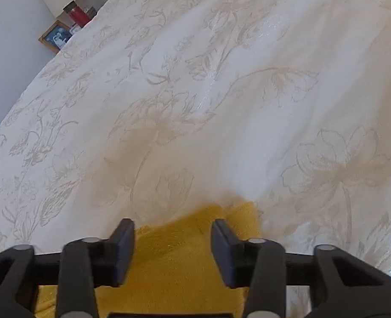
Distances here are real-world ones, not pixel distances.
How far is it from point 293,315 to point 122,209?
181mm

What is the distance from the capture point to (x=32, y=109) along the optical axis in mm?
642

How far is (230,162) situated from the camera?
0.237 meters

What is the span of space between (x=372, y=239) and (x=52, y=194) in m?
0.340

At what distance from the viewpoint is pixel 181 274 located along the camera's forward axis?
197 millimetres

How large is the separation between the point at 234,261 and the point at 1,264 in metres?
0.072

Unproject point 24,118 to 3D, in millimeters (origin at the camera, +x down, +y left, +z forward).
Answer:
(-93, 386, 643)

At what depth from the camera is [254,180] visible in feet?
0.712

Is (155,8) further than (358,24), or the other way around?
(155,8)

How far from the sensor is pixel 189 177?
9.94 inches

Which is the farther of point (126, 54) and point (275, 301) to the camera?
point (126, 54)

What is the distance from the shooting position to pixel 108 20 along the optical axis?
2.506 feet

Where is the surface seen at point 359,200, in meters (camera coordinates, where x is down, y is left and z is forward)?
(0.023, -0.093, 0.161)

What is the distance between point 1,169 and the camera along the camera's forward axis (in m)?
0.557

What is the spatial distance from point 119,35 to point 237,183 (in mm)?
507

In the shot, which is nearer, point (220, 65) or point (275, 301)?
point (275, 301)

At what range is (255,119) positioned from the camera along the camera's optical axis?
0.244 m

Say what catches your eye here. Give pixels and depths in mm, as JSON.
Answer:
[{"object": "yellow cloth", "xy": [177, 270], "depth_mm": 201}]
